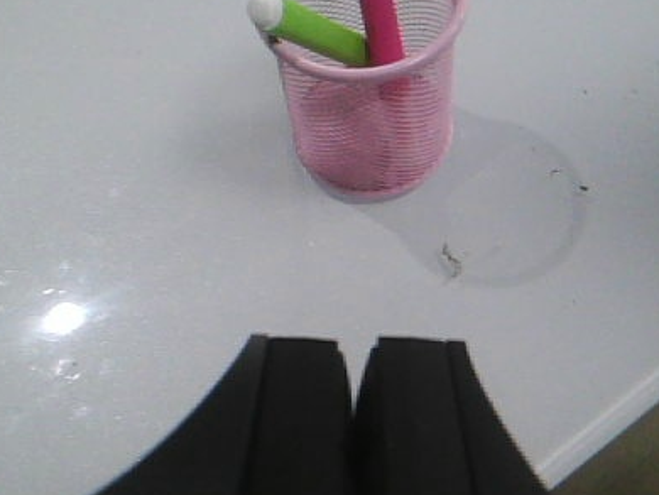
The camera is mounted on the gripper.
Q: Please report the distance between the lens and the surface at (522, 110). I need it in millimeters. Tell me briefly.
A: 416 mm.
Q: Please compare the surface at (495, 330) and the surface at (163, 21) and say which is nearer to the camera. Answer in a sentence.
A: That would be the surface at (495, 330).
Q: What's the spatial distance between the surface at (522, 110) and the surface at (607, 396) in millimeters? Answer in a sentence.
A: They're about 149 mm apart.
